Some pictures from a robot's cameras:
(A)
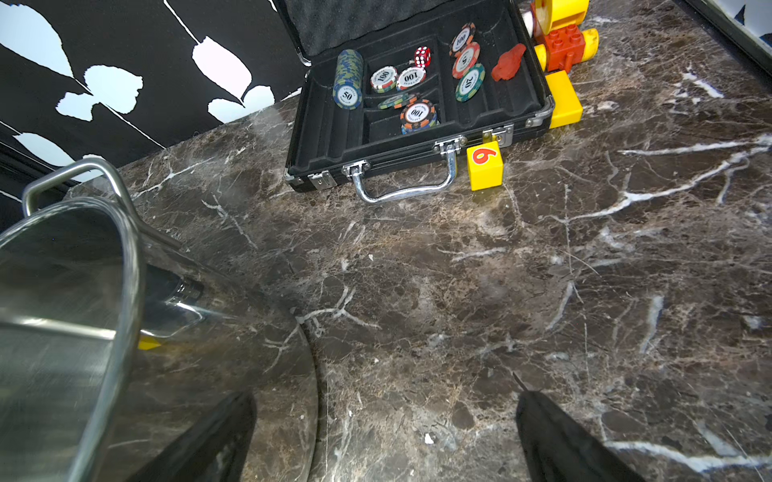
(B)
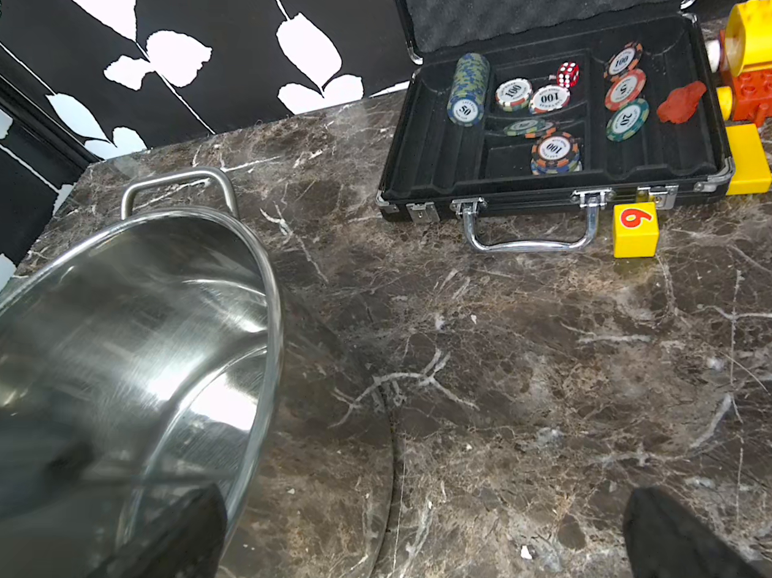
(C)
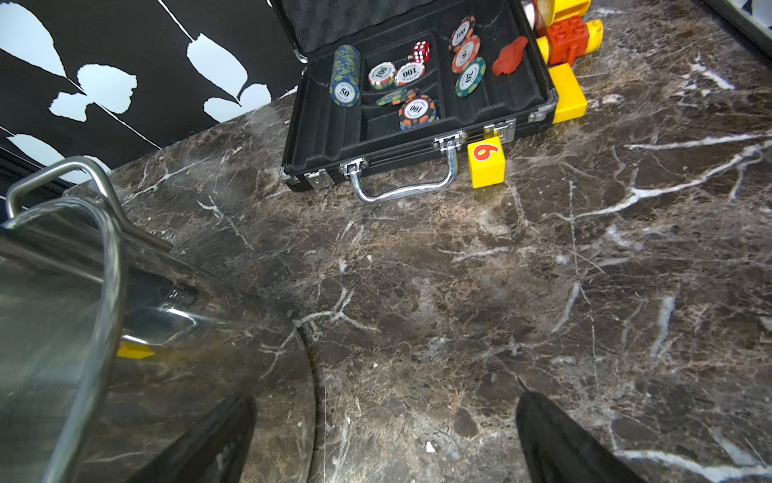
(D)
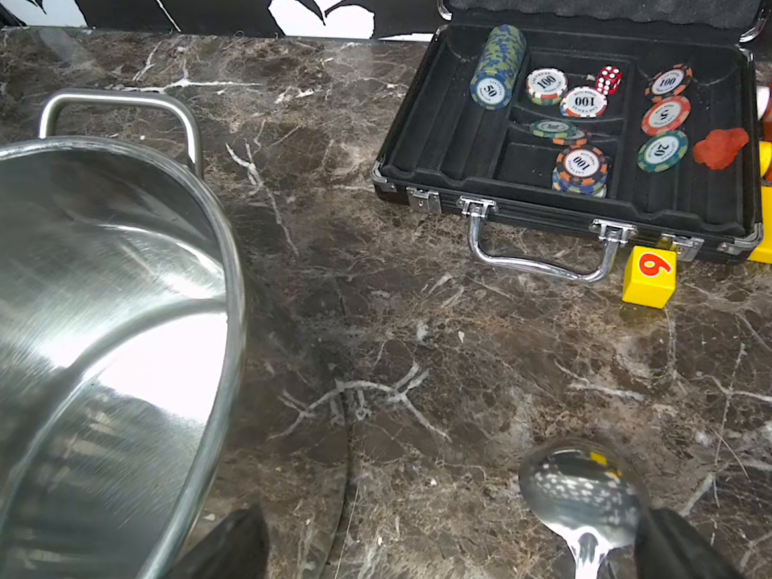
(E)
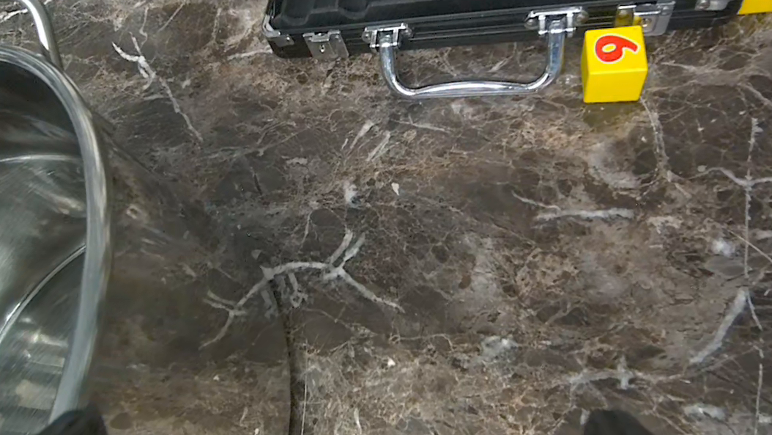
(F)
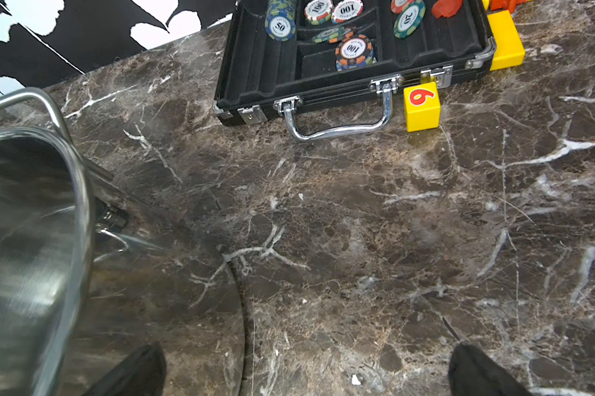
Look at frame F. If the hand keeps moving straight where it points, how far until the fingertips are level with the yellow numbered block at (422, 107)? 19.5 cm
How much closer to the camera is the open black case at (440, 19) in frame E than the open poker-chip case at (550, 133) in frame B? 6.7 cm
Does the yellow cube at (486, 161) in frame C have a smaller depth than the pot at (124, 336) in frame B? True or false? true
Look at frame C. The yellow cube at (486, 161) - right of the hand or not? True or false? true
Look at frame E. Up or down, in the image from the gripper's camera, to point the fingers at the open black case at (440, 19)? up
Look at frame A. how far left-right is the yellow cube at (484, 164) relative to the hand right by 8.9 cm
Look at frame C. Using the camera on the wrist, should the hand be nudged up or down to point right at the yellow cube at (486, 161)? up
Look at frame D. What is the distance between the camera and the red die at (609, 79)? 39.5 cm
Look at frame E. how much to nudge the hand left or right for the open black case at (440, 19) right by 6.1 cm
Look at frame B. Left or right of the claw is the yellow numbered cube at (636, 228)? right
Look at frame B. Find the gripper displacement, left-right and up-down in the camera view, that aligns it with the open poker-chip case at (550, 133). right by 11.5 cm, up by 2.5 cm
